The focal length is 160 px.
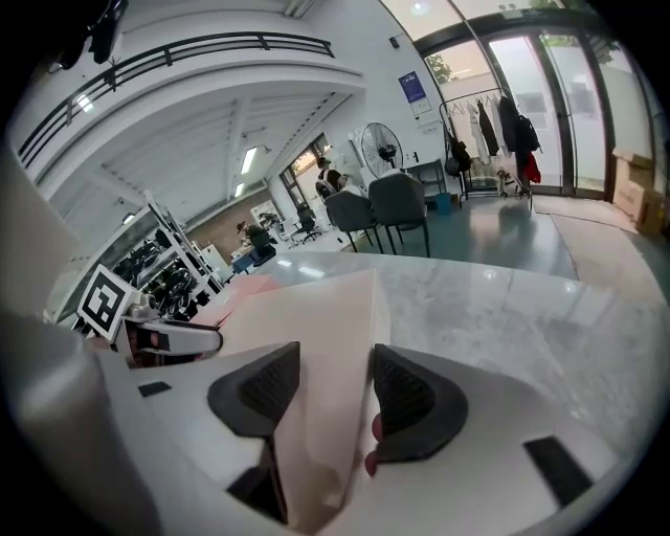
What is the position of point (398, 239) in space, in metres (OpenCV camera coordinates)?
(0.761, -0.348, 1.930)

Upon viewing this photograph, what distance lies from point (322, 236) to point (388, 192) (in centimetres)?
347.7

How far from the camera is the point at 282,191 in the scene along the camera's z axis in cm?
518.6

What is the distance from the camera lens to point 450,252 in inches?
51.85

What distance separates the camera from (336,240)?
3551 millimetres

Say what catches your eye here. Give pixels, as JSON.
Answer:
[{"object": "beige folder", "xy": [325, 325]}]

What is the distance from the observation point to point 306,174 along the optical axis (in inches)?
173.15

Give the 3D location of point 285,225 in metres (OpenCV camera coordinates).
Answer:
(-1.620, -1.248, 4.606)

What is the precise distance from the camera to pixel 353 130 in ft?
8.081

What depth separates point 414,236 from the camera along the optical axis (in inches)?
72.39

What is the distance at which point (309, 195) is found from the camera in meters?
4.854

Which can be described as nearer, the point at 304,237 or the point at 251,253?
the point at 251,253

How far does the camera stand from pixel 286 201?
5.278 m

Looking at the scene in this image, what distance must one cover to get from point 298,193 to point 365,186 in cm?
310.4

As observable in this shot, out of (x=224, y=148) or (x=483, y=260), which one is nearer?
(x=483, y=260)

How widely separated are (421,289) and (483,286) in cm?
9.2

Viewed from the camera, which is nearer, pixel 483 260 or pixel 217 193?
pixel 483 260

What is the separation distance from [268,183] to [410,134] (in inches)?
203.29
